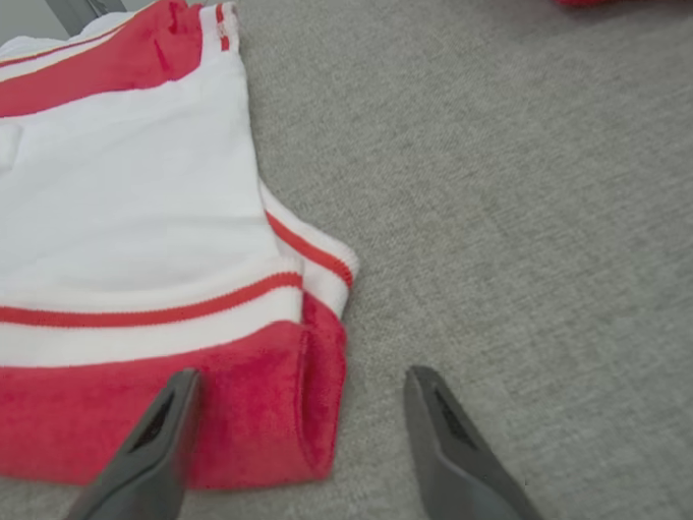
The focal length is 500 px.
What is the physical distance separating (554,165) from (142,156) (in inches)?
4.42

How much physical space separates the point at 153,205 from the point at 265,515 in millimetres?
84

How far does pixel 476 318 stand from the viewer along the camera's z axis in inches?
4.12

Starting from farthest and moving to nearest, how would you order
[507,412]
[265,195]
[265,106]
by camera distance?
1. [265,106]
2. [265,195]
3. [507,412]

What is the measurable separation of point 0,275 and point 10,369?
0.120 ft

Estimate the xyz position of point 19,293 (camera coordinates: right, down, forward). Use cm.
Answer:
(-7.8, 0.8, 11.3)

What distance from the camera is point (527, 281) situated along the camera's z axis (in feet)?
0.352

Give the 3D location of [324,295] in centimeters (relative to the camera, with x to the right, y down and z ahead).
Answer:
(-0.5, 0.8, 10.9)

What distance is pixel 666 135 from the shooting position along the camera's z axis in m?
0.122

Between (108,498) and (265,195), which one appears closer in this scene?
(108,498)

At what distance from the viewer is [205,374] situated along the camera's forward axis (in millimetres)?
94

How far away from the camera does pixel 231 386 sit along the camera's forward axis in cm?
9.3

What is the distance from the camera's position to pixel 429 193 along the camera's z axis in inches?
4.98

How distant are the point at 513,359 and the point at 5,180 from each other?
0.158 metres

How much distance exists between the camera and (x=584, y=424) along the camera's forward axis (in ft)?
0.293

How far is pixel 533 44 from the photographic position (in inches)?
5.97

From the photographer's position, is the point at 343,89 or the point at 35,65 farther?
the point at 35,65

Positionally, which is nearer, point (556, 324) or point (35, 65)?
point (556, 324)

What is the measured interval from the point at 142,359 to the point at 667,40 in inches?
6.00

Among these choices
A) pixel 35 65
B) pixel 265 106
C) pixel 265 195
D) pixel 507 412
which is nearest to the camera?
pixel 507 412

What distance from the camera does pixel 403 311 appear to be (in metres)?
0.109

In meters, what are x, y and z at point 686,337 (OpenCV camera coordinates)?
(0.061, 0.014, 0.094)

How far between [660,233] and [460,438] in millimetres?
61
